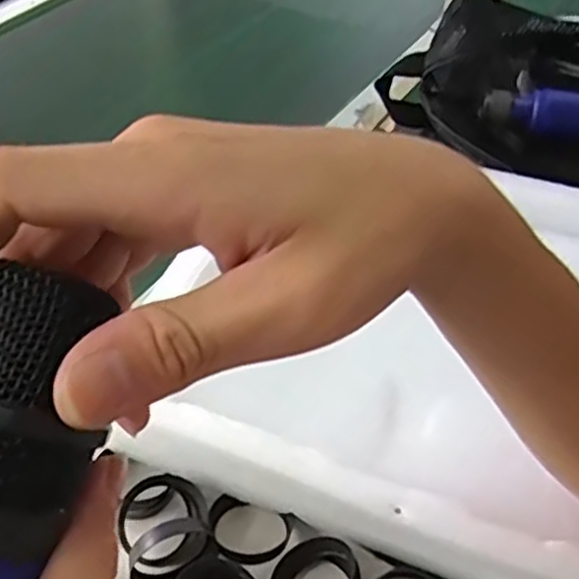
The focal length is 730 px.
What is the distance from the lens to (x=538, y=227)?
0.533m

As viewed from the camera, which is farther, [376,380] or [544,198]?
[544,198]

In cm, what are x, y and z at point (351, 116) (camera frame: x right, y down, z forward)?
(5.9, -16.6, 69.2)

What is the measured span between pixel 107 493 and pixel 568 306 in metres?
0.169

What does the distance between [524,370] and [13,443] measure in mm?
182

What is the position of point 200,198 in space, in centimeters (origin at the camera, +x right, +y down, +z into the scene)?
(-2.1, -2.1, 16.7)

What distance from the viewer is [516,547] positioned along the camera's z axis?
342 millimetres

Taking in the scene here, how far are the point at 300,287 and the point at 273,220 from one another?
0.017 m

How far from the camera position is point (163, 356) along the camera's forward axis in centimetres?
16.6

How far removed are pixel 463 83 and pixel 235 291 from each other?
51.9 centimetres

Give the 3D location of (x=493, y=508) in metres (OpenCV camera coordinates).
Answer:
(0.100, 0.107, 0.360)

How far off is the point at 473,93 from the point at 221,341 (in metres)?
0.532

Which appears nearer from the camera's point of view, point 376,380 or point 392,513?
point 392,513

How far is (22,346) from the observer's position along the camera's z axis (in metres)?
0.168

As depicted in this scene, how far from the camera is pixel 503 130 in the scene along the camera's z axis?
0.598 m

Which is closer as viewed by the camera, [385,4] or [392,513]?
[392,513]

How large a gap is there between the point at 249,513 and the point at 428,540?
105 millimetres

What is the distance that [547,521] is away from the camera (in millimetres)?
355

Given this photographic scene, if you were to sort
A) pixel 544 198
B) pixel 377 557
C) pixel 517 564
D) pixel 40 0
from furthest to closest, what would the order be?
pixel 40 0
pixel 544 198
pixel 377 557
pixel 517 564

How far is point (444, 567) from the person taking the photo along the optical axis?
14.36 inches

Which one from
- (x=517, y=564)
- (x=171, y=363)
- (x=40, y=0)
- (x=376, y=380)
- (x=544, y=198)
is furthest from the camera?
(x=40, y=0)

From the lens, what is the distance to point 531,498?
1.205ft

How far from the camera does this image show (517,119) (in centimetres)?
58.6
